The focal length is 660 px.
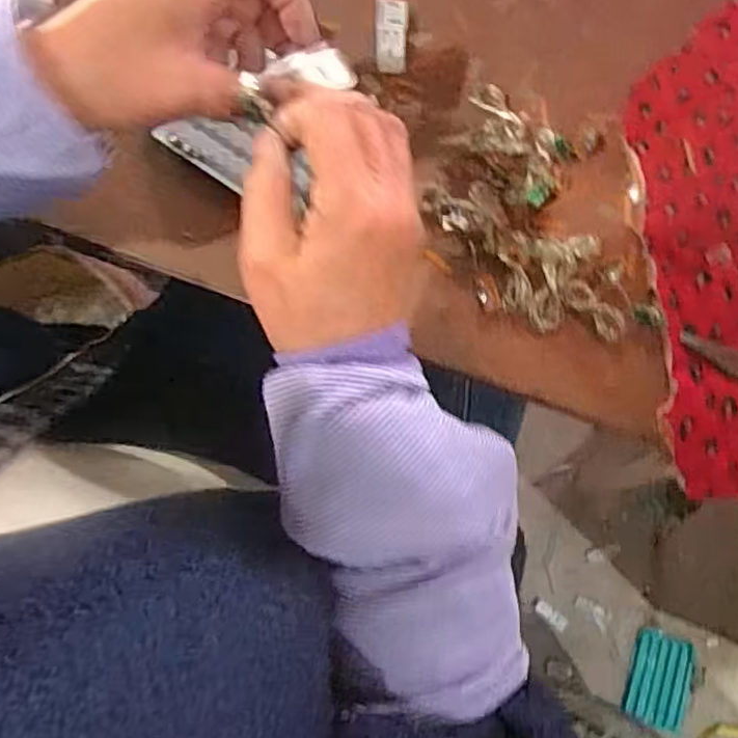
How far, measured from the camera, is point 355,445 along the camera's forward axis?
0.290m

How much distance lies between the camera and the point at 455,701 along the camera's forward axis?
30.0cm

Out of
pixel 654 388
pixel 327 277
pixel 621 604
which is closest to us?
pixel 327 277

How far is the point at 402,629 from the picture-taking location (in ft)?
0.996

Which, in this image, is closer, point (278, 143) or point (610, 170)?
point (278, 143)

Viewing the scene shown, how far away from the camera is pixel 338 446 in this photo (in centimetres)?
29.2

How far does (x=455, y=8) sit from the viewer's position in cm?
45.7

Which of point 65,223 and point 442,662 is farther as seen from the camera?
point 65,223

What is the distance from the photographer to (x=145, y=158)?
46.3 cm

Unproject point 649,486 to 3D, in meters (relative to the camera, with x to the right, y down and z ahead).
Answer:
(0.441, 0.185, 0.976)

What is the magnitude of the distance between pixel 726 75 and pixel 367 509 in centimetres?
36.3

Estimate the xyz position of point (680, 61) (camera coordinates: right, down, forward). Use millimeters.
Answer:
(209, -207, 406)

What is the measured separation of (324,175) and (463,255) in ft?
0.462

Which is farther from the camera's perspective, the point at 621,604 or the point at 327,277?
the point at 621,604

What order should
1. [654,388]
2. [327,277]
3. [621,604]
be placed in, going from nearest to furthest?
[327,277] < [654,388] < [621,604]

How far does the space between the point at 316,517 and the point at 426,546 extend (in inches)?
1.99

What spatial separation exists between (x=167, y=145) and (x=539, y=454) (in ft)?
2.586

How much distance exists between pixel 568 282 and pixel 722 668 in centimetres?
87.6

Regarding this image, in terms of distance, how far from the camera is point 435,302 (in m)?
0.403

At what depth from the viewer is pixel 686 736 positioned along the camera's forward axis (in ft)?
3.104

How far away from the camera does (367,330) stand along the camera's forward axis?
301 mm

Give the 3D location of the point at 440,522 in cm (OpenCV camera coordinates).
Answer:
(3.4, 6.9, 29.9)

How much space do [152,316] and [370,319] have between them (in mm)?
324
